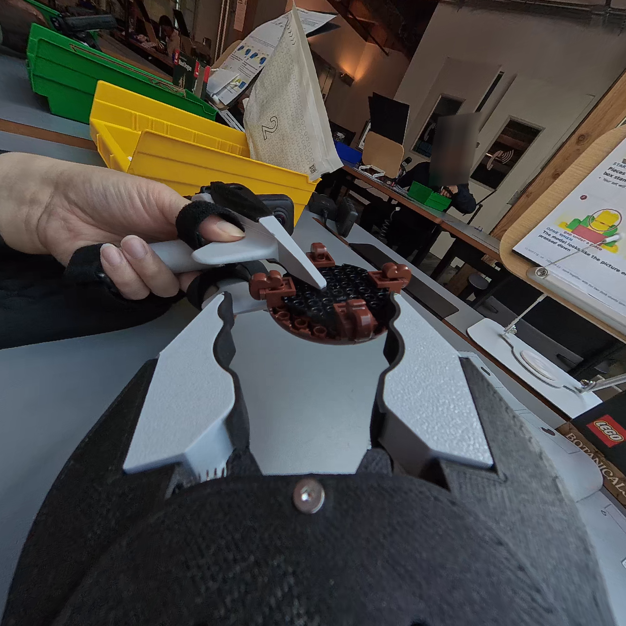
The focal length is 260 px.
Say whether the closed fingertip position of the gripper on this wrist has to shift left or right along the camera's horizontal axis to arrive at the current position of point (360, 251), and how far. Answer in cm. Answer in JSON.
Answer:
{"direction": "right", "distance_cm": 10.5}

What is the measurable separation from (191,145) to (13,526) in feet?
1.16

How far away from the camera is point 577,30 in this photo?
9.835ft

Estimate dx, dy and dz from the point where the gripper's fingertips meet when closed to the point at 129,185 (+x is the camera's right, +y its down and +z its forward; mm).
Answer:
(-112, -66, 10)

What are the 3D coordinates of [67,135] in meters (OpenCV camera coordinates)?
(-0.390, -0.282, 0.416)

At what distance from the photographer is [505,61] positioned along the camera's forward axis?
3.47 m

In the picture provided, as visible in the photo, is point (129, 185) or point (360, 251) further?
point (360, 251)

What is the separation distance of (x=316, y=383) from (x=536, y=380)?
1.286 ft

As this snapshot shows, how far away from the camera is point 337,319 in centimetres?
12.7

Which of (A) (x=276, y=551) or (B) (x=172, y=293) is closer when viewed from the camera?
(A) (x=276, y=551)

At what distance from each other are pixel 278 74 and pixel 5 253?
0.49 metres

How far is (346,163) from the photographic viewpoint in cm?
218.2

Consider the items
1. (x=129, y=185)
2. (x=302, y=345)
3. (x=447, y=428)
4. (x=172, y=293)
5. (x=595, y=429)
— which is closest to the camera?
(x=447, y=428)

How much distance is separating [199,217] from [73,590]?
0.15 metres

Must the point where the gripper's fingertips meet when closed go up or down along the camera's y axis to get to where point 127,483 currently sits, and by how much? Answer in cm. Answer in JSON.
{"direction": "down", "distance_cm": 4.9}

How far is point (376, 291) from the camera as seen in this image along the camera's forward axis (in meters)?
0.15

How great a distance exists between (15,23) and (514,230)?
3.731 ft

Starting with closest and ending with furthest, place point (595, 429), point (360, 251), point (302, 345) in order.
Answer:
point (302, 345) < point (595, 429) < point (360, 251)

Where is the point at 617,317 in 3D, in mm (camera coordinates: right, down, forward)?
(360, 5, 310)

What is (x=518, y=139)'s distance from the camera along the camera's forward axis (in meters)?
3.50

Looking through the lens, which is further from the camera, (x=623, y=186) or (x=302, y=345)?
(x=623, y=186)

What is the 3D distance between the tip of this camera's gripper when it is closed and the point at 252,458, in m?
0.10

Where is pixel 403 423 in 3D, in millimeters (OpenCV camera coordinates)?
(23, 28, 67)

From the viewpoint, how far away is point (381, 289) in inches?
6.01

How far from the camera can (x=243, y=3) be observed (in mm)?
3785

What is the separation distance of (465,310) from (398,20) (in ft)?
22.19

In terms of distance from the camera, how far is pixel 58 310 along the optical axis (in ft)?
0.58
